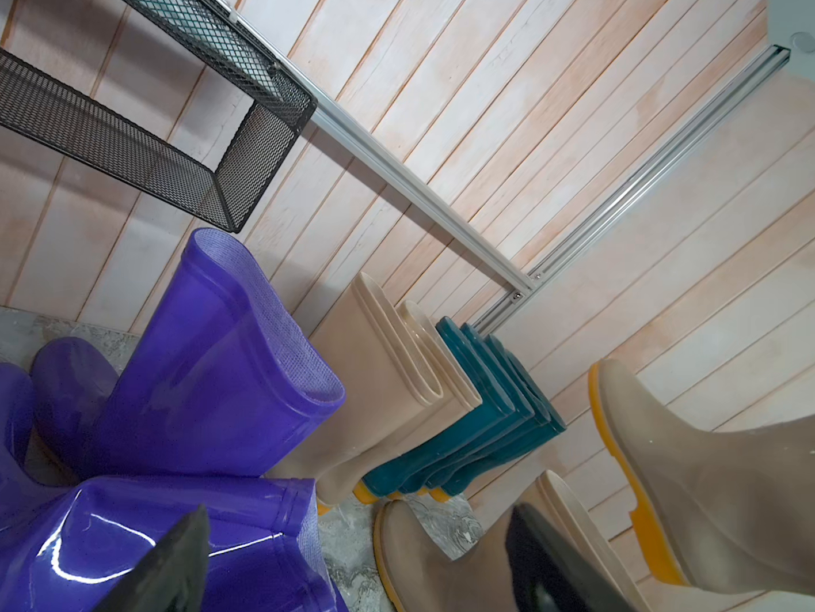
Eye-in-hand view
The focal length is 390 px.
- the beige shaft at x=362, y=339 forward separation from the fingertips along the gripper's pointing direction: 28.8 centimeters.
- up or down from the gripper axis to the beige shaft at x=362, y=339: Down.
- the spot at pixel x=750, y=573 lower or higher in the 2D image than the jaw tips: Lower.
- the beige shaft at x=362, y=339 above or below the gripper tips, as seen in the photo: Above.
